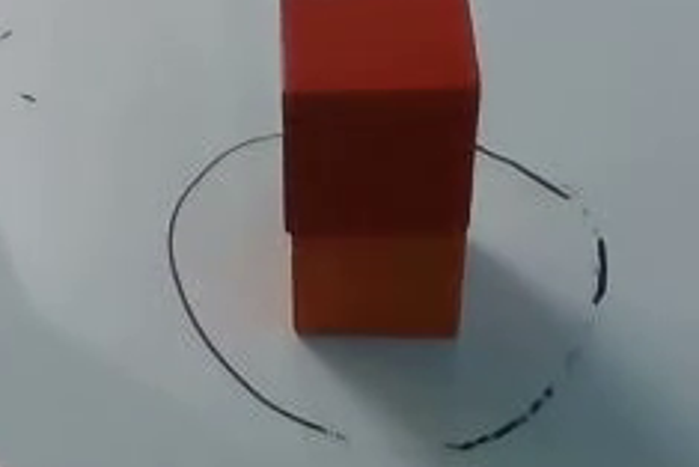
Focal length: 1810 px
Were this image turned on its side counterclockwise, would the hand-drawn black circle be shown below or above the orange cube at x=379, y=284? below
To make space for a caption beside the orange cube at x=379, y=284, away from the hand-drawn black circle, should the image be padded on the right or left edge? right
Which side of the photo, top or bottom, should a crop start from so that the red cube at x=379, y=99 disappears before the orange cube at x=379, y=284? top
